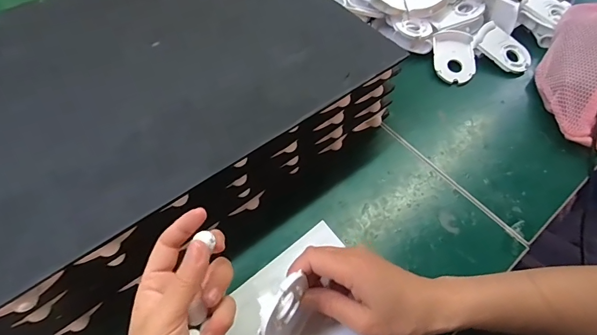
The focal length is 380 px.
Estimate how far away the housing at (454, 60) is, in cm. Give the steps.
Edge pixels: (454, 29), (454, 84)
Real size ≈ 7.8 cm
Apparent size = 84 − 29 = 55 px
Depth = focal length × real size / apparent size = 380 × 7.8 / 55 = 53.9 cm
